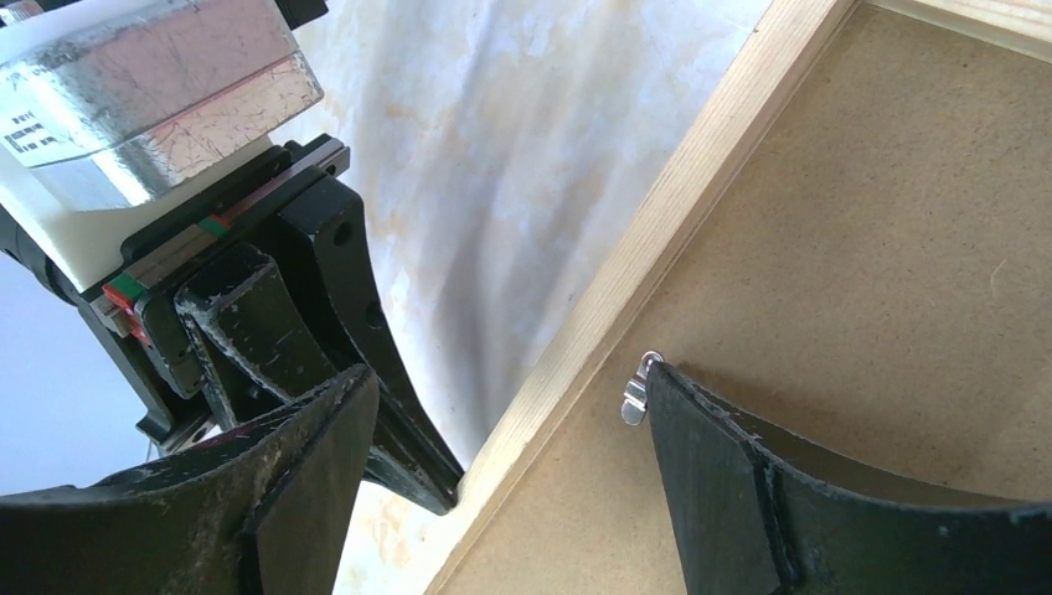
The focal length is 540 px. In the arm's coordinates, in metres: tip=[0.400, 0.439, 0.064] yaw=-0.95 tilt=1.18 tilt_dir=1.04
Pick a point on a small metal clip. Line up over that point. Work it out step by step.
Small metal clip: at (638, 387)
Going straight down, the gripper lands at: (574, 375)
Error right in the picture ≈ 0.019 m
Error up in the picture ≈ -0.004 m
Picture right, in the arm's axes = (cos(yaw), sin(yaw)) = (cos(-0.95), sin(-0.95)) = (0.582, -0.813)
Picture up, in the arm's axes = (-sin(yaw), cos(yaw)) = (0.813, 0.582)
Move = error right * picture right + error up * picture up = 0.019 * (0.582, -0.813) + (-0.004) * (0.813, 0.582) = (0.008, -0.018) m
Target = tip + move = (0.400, 0.439) + (0.008, -0.018) = (0.408, 0.421) m
Length of the move = sqrt(0.008^2 + (-0.018)^2) = 0.01970 m
Lined up before moving (within 0.02 m)? 0.01970 < 0.02, so yes
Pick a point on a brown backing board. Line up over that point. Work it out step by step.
Brown backing board: at (869, 248)
Going straight down, the gripper lands at: (574, 375)
Error right in the picture ≈ 0.080 m
Error up in the picture ≈ 0.030 m
Picture right, in the arm's axes = (cos(yaw), sin(yaw)) = (cos(-0.95), sin(-0.95)) = (0.582, -0.813)
Picture up, in the arm's axes = (-sin(yaw), cos(yaw)) = (0.813, 0.582)
Move = error right * picture right + error up * picture up = 0.080 * (0.582, -0.813) + 0.030 * (0.813, 0.582) = (0.071, -0.048) m
Target = tip + move = (0.400, 0.439) + (0.071, -0.048) = (0.471, 0.391) m
Length of the move = sqrt(0.071^2 + (-0.048)^2) = 0.086 m
Lined up before moving (within 0.02 m)? 0.086 >= 0.02, so no
